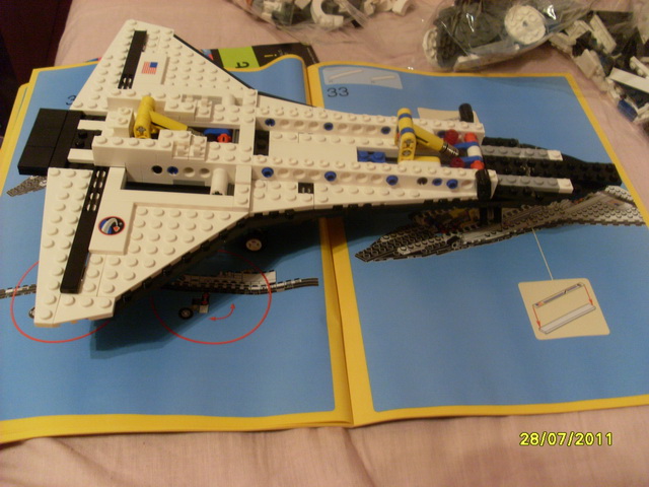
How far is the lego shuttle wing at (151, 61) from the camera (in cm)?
43.6
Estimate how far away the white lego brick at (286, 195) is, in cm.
37.0
